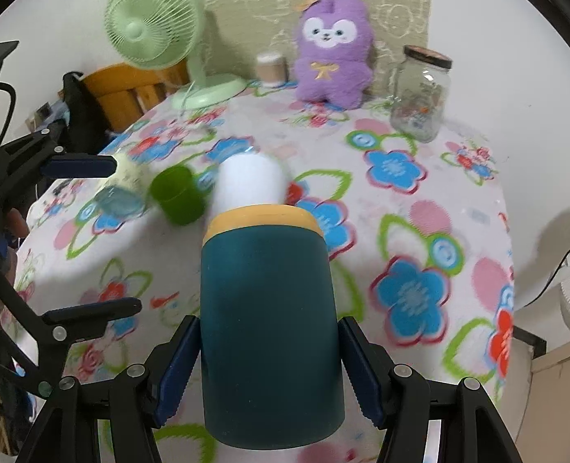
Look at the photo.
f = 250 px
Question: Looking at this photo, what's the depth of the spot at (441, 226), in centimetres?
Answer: Approximately 23.8 cm.

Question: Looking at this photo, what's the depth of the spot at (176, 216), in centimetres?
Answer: Approximately 24.9 cm.

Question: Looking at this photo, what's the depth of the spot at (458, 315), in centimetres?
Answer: Approximately 18.0 cm.

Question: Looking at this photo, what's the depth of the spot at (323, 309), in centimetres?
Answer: Approximately 10.3 cm.

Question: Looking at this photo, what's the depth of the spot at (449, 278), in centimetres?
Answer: Approximately 20.2 cm.

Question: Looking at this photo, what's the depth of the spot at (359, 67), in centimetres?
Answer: Approximately 34.3 cm.

